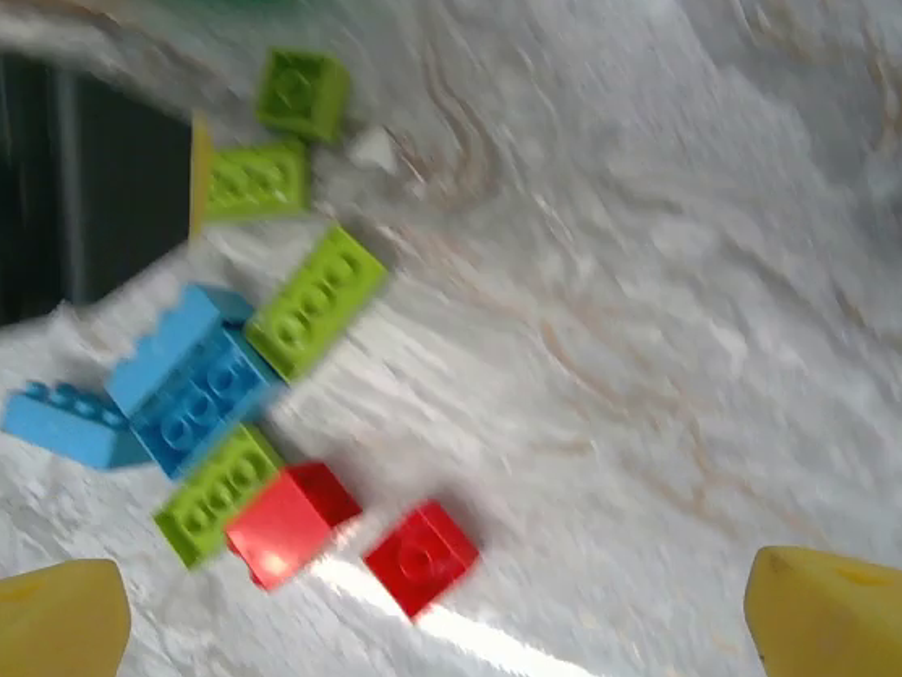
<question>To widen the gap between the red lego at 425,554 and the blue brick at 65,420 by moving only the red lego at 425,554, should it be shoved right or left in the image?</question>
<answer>Right</answer>
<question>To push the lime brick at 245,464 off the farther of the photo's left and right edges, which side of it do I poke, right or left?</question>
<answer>Left</answer>
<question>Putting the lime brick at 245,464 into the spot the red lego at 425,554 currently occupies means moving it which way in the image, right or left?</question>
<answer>Right</answer>
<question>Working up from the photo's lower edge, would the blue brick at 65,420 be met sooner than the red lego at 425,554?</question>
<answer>No</answer>
